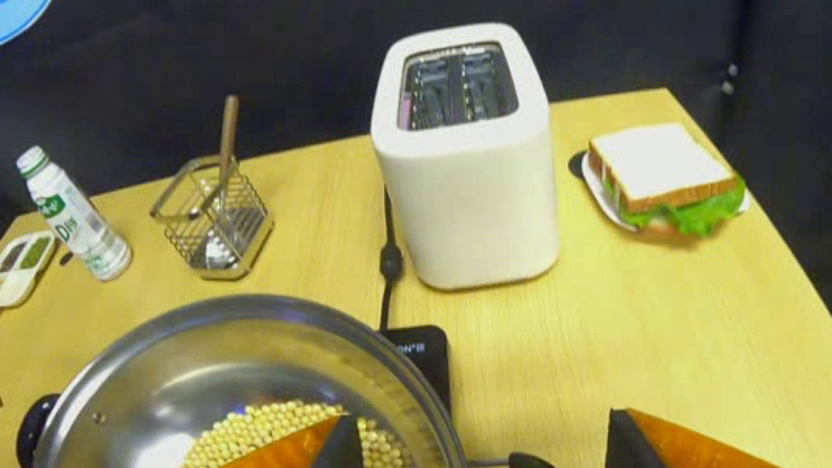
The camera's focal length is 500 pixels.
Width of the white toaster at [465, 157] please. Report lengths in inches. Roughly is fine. 5 inches
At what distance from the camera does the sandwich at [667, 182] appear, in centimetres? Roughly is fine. 39 centimetres
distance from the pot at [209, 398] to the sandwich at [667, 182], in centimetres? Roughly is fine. 38 centimetres
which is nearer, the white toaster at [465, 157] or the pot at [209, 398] the pot
